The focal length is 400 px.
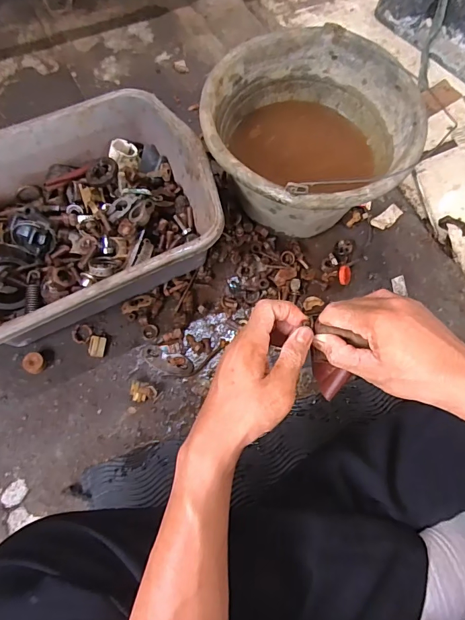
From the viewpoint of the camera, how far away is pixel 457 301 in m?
0.566

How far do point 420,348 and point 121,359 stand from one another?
369 millimetres

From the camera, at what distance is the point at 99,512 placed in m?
0.351

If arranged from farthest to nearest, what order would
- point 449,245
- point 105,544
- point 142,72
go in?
1. point 142,72
2. point 449,245
3. point 105,544

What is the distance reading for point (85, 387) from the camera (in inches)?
20.16

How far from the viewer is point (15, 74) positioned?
67.1 cm

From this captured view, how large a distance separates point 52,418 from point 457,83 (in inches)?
34.72

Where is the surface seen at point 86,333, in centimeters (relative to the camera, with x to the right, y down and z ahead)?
(-19.3, 3.1, 53.5)

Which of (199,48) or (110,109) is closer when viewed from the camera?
(110,109)

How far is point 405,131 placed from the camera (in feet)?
1.572

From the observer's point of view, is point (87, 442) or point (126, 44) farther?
point (126, 44)

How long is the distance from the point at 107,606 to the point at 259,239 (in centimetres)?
45.1

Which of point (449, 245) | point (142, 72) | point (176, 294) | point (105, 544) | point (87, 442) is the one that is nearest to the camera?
point (105, 544)

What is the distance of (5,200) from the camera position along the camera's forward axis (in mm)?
560

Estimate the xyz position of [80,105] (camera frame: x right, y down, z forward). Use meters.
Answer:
(-0.192, -0.259, 0.513)

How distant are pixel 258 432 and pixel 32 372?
33.5cm

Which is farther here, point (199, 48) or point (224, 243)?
point (199, 48)

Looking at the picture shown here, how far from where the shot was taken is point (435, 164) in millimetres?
683

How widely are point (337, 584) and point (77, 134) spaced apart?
580 millimetres

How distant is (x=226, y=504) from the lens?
30.4cm

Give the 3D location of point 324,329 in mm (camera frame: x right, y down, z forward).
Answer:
(78, 17, 346)

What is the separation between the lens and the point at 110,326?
1.785ft

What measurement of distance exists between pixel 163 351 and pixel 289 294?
0.190 metres
